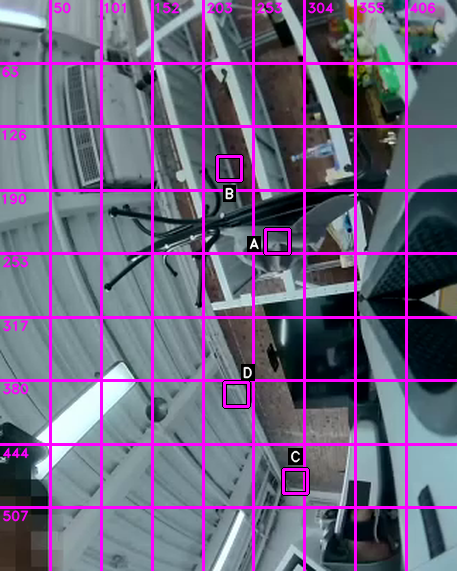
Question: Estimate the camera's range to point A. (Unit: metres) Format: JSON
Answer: {"value_m": 0.39}

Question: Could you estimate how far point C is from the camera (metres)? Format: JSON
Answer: {"value_m": 3.02}

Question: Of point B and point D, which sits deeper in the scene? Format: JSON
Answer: {"value": "point D"}

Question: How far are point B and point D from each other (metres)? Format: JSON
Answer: {"value_m": 2.57}

